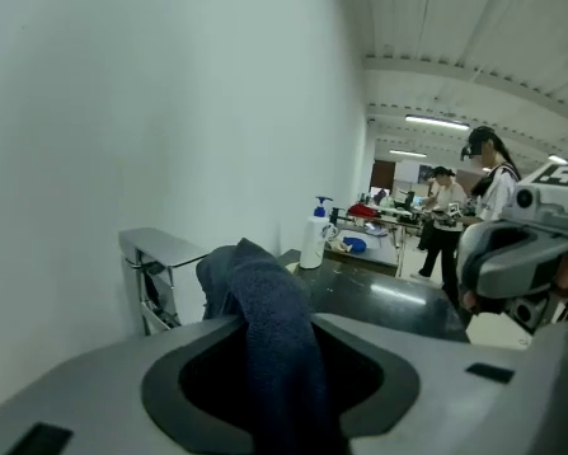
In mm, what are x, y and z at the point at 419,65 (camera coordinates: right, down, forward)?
(1976, -2277, 1891)

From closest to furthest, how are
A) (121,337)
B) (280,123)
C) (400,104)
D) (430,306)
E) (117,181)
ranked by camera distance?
(117,181) < (121,337) < (430,306) < (280,123) < (400,104)

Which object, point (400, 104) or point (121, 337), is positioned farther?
point (400, 104)

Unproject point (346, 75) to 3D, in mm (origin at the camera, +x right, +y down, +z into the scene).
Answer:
(506, -1195, 1234)

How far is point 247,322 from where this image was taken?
0.302 feet

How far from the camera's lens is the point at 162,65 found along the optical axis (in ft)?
0.583

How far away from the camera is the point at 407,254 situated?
3512 mm

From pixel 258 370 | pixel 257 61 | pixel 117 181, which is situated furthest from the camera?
pixel 257 61

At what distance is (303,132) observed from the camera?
666 mm

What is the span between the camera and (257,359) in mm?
82

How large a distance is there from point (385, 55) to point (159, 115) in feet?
10.870

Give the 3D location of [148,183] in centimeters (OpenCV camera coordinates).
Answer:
(-18.0, -5.7, 21.6)

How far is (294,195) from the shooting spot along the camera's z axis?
71.9cm

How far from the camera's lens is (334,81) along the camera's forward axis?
0.960 meters

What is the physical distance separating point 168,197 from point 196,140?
0.103m

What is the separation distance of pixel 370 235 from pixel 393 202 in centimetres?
354.2

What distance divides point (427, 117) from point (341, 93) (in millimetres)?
3685

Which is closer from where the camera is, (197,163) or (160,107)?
(160,107)

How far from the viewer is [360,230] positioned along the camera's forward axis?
5.186 ft

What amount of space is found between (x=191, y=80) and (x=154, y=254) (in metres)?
0.266

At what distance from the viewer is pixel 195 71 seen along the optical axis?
0.225 metres

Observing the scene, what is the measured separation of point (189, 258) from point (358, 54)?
289.5 centimetres
